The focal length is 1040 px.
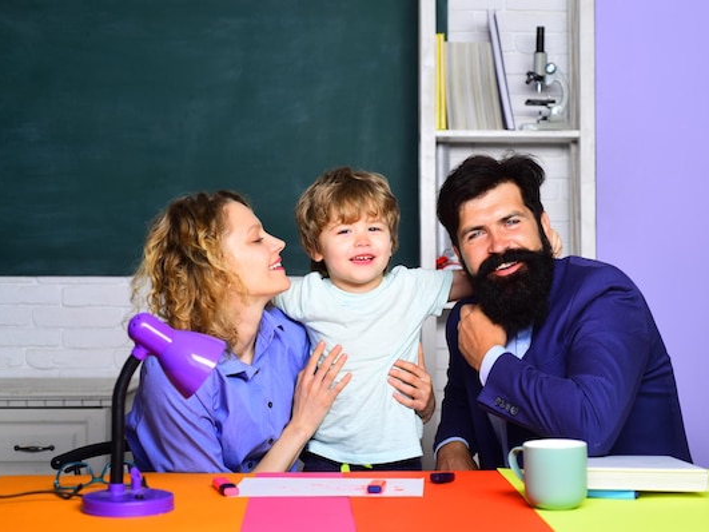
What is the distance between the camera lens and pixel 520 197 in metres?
2.58

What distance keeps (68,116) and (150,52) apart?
1.26 feet

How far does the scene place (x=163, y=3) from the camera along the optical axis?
12.6ft

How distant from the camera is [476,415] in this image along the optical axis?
8.23ft

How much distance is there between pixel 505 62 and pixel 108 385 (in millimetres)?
1822

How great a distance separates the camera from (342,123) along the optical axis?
3819mm

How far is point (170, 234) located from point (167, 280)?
113 millimetres

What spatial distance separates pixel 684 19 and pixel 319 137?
4.61 ft

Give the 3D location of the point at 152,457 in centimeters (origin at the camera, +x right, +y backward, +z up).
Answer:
(-43, -225, -41)

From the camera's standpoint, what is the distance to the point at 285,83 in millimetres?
3832

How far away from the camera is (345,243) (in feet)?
8.79

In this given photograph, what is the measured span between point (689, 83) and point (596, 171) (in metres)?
0.48

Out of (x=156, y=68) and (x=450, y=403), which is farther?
(x=156, y=68)

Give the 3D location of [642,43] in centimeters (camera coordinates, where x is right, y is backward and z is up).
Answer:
(105, -378, 81)

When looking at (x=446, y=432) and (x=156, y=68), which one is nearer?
(x=446, y=432)

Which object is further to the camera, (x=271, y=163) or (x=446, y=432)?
(x=271, y=163)

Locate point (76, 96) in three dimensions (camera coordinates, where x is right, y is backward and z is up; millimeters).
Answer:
(-1026, -3859, 624)

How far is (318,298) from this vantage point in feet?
8.86

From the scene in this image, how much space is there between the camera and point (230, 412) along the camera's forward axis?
2293 mm

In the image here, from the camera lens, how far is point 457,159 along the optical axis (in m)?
3.77

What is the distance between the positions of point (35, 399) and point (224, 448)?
1.28 metres
